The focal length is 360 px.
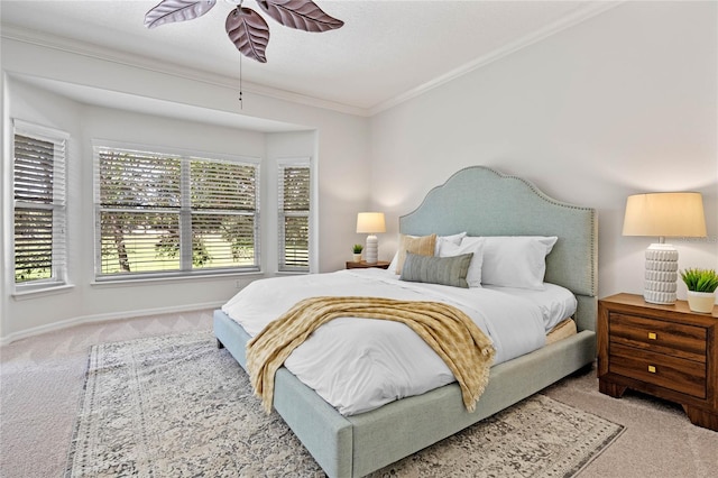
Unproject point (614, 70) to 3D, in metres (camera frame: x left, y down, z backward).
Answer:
(-1.95, -1.29, -2.74)

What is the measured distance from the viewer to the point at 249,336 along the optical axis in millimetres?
2461

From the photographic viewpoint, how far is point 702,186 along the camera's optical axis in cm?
235

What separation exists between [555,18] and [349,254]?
355cm

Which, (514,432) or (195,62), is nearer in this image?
(514,432)

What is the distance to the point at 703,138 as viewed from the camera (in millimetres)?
2338

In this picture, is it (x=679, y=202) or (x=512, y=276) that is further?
(x=512, y=276)

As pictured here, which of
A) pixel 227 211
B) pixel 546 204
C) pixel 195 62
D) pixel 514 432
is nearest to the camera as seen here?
pixel 514 432

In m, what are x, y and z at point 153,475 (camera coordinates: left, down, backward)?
(0.91, 1.05, -1.58)

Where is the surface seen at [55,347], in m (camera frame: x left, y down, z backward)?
(2.75, 0.98, -3.25)

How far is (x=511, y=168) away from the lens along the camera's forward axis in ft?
11.4

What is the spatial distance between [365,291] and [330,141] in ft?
10.00

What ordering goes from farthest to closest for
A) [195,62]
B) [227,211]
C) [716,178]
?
1. [227,211]
2. [195,62]
3. [716,178]

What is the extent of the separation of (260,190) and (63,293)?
2562 millimetres

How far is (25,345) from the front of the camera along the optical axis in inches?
129

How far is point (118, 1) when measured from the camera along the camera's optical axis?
2775 mm

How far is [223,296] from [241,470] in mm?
3600

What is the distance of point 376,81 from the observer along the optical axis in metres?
4.27

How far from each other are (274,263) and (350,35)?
125 inches

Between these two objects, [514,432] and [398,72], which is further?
[398,72]

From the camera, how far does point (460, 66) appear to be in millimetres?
3840

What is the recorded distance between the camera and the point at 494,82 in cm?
360

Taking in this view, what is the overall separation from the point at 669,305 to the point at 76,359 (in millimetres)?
4342
